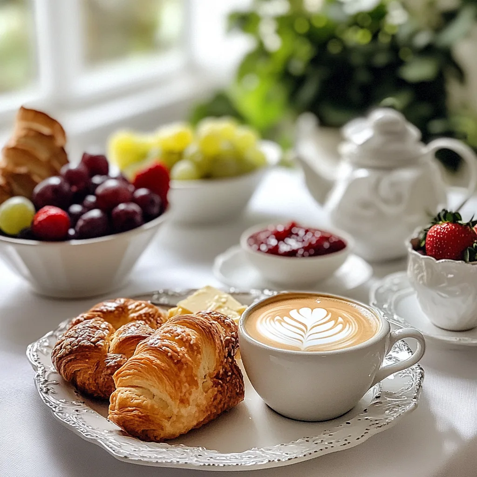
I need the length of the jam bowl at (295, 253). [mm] 94 mm
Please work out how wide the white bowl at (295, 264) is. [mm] 84 mm
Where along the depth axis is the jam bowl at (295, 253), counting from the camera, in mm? 924 mm
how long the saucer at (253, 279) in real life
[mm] 144 mm
